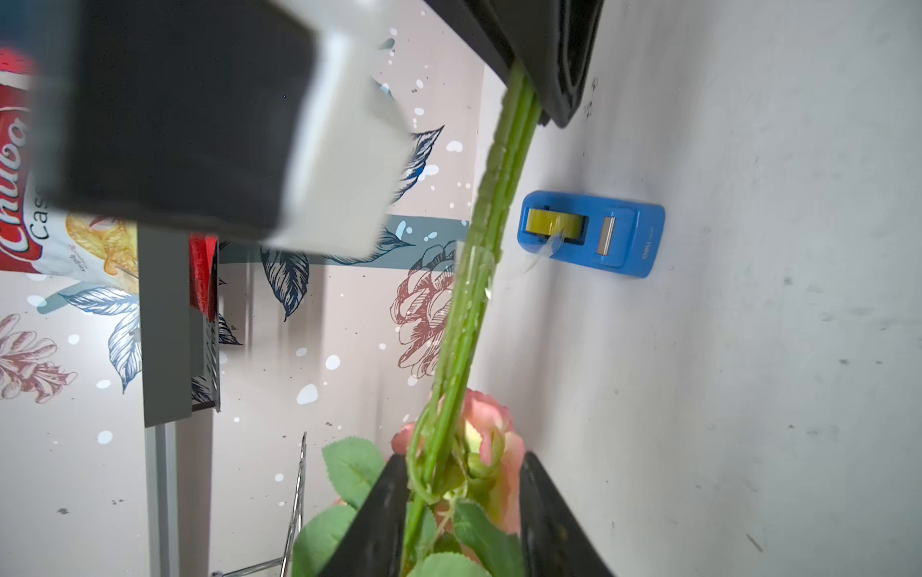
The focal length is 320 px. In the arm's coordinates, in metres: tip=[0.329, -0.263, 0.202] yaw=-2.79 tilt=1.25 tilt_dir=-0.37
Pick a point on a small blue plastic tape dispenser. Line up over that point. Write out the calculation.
Small blue plastic tape dispenser: at (634, 239)
Going straight down, the gripper lands at: (788, 415)
Gap right in the image ≈ -0.055 m
Gap up in the image ≈ 0.104 m
Image right, in the arm's axes = (cos(yaw), sin(yaw)) = (cos(-2.79), sin(-2.79)) = (-0.939, -0.344)
Image up, in the arm's axes = (-sin(yaw), cos(yaw)) = (0.344, -0.939)
Move = gap right × image right + gap up × image up = -0.055 × (-0.939, -0.344) + 0.104 × (0.344, -0.939) = (0.087, -0.079) m
New position = tip + move = (0.329, -0.263) + (0.087, -0.079) = (0.416, -0.342) m
Distance to move = √(0.087² + (-0.079)²) = 0.118 m
Lined up before the move (within 0.02 m)? 0.118 ≥ 0.02, so no
